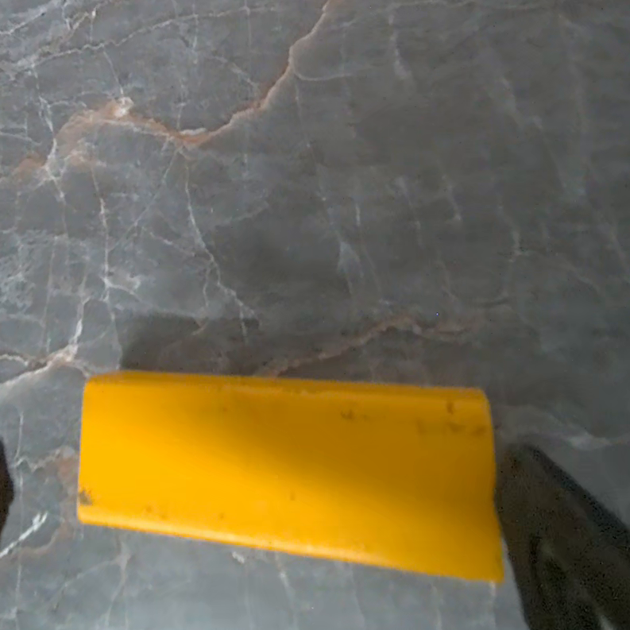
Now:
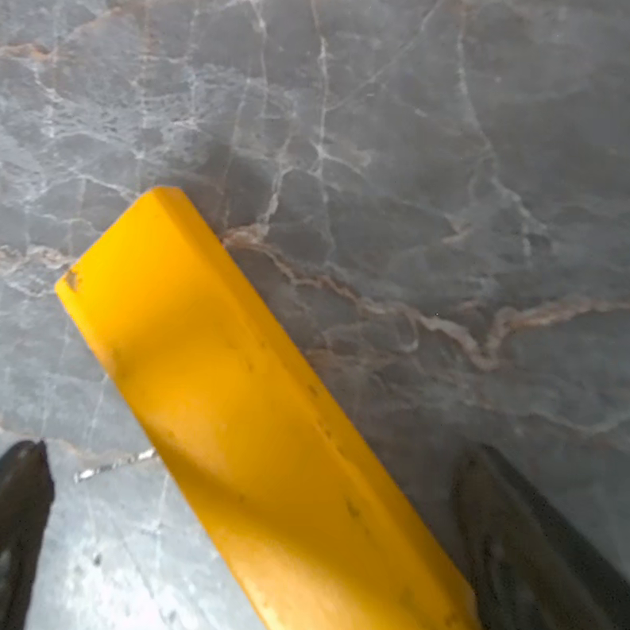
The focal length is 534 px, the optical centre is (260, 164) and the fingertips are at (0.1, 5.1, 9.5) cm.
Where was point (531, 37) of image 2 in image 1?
[229, 177]
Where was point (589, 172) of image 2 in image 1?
[275, 266]
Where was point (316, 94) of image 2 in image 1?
[101, 240]
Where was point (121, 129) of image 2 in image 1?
out of view
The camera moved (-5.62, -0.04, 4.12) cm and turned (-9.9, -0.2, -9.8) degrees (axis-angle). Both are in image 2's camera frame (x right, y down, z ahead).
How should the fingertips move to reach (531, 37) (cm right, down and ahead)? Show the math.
Match in image 1: (229, 177)
Lens distortion: small
With the camera's turn undone = (229, 177) rotated by (9.9, 0.2, 9.8) degrees = (237, 79)
Parallax in x = 237 - 531 = -294 px
Pixels from centre = 237 - 260 = -23 px
Depth = (focal length × move right - pixels from centre × move ahead) / parallax = (534 × (-5.62) - (-23) × 4.12) / (-294) = (-3001.08 - (-94.76)) / (-294) = -2906.32 / (-294) = 9.9 cm
Right of the camera ≈ 5.0 cm
Down from the camera ≈ -2.2 cm
From the fingertips = (right, down, depth) - fingertips = (5.0, -2.2, 9.9) - (0.1, 5.1, 9.5) = (4.9, -7.3, 0.4) cm
Would closing now pinch that exact spot? no
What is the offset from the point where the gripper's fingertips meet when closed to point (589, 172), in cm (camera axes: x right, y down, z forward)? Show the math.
Match in image 1: (275, 266)
Lens distortion: small
With the camera's turn undone = (275, 266) rotated by (9.9, 0.2, 9.8) degrees = (267, 174)
Parallax in x = 267 - 589 = -322 px
Pixels from centre = 267 - 260 = 7 px
Depth = (focal length × move right - pixels from centre × move ahead) / parallax = (534 × (-5.62) - 7 × 4.12) / (-322) = (-3001.08 - 28.84) / (-322) = -3029.92 / (-322) = 9.4 cm
Right of the camera = (x - centre x) × depth / focal length = (589 - 260) × 9.4 / 534 = 5.8 cm
Down from the camera = (y - centre y) × depth / focal length = (172 - 164) × 9.4 / 534 = 0.1 cm
From the fingertips = (right, down, depth) - fingertips = (5.8, 0.1, 9.4) - (0.1, 5.1, 9.5) = (5.7, -5.0, -0.1) cm
Would closing now pinch that exact spot? no
